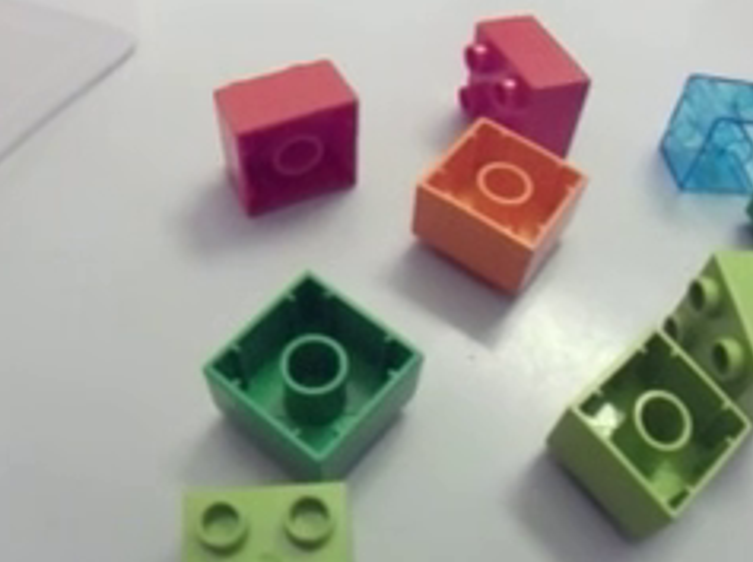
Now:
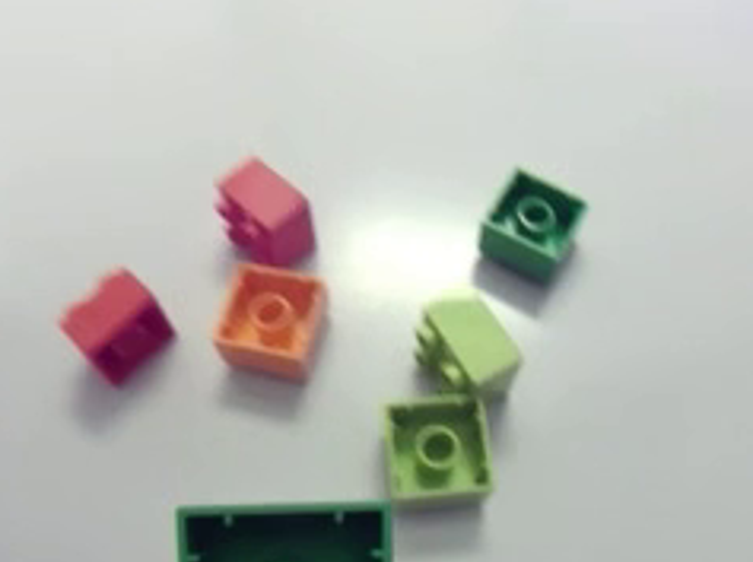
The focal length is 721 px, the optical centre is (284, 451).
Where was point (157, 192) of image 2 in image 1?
[382, 35]
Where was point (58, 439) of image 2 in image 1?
[150, 255]
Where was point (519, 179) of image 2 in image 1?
out of view
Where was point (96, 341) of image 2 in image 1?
[260, 128]
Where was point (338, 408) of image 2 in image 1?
[541, 344]
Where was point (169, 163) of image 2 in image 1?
[407, 16]
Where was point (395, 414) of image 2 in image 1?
[635, 373]
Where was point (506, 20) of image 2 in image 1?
out of view
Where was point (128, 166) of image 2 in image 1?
[355, 3]
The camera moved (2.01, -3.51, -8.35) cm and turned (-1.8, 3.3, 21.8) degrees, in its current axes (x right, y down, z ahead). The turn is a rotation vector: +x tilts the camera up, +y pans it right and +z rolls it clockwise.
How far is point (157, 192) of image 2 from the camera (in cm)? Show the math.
Match in image 1: (382, 35)
Lens distortion: too large to triangulate
Depth: about 29.2 cm
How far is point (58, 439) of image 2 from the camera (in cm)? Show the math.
Match in image 1: (150, 255)
Lens distortion: too large to triangulate
Depth: about 26.2 cm
